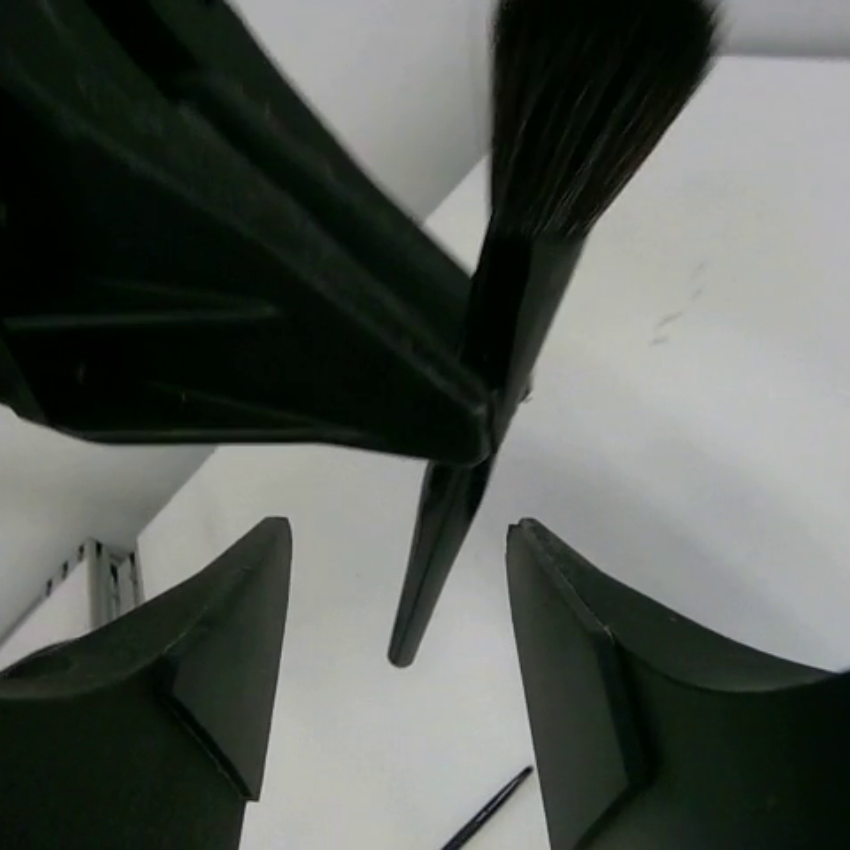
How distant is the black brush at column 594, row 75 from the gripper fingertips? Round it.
~4 inches.

